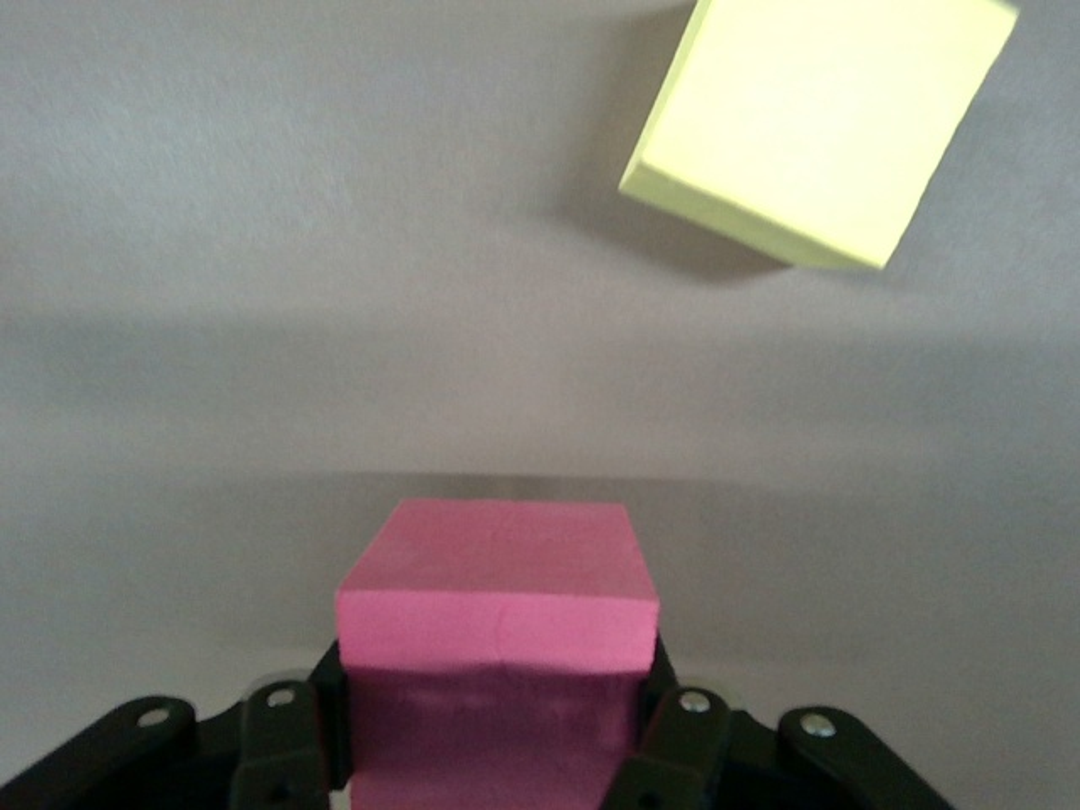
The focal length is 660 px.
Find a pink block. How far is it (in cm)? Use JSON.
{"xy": [496, 620], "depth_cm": 12.2}
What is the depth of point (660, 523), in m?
0.230
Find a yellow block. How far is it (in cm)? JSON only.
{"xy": [804, 118], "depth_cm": 14.5}
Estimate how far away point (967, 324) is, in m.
0.213
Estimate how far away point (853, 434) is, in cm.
22.2
